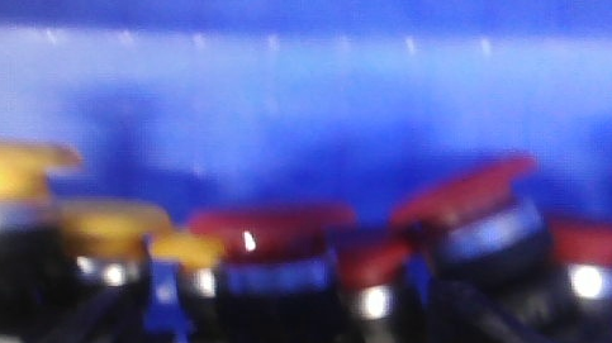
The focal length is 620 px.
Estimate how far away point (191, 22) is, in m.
0.191
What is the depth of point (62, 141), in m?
0.192
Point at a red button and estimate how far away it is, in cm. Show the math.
Position in the image: (461, 199)
Edge pixels: (398, 226), (535, 167)
Span in the image = sqrt((535 - 398)^2 + (226 - 167)^2) = 149 px
Actual span: about 3.5 cm
Depth = focal length * actual span / span in the image = 620 * 3.5 / 149 = 14.6 cm
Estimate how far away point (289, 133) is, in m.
0.191
